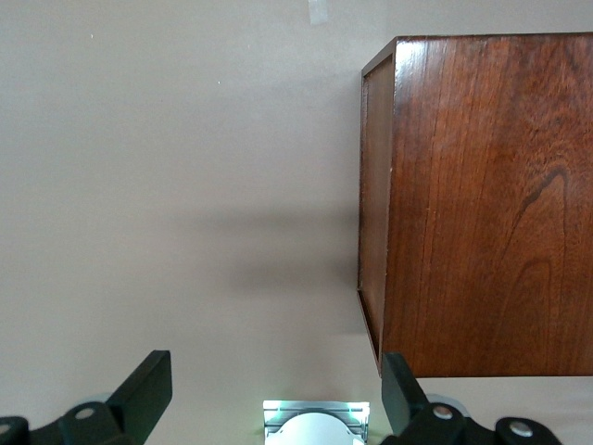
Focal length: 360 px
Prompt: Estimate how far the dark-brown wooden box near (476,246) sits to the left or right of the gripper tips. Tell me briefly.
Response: 0.185 m to the right, more or less.

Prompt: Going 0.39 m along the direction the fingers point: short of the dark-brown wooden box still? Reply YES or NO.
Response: NO

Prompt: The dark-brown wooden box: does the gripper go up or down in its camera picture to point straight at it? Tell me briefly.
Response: Up, in the camera frame.

